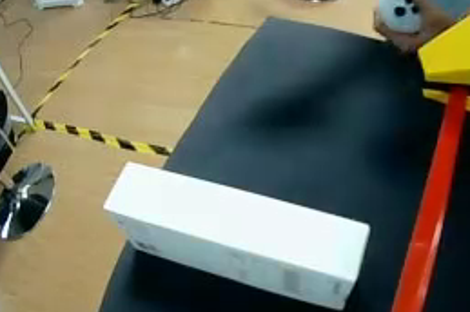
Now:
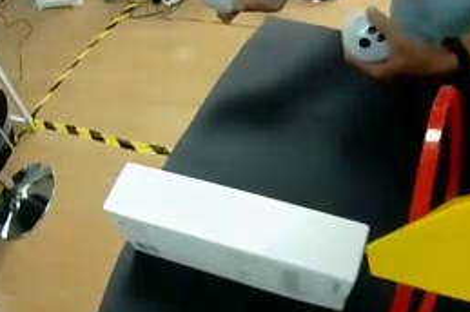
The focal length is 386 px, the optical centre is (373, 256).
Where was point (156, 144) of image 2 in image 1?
[157, 144]
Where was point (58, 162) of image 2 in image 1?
[59, 162]
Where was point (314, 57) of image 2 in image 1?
[316, 56]
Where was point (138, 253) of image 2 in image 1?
[139, 252]
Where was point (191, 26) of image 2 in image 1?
[191, 26]
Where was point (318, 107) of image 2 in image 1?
[319, 107]
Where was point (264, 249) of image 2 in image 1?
[265, 249]
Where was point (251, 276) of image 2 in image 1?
[252, 276]
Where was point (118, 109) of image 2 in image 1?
[118, 109]
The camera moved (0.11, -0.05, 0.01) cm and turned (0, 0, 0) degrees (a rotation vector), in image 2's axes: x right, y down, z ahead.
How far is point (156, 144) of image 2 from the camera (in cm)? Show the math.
Match in image 1: (157, 144)
Lens distortion: too large to triangulate
Depth by eye ≈ 136.5 cm
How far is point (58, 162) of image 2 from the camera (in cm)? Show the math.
Match in image 1: (59, 162)
Lens distortion: too large to triangulate
Depth by eye ≈ 124.1 cm
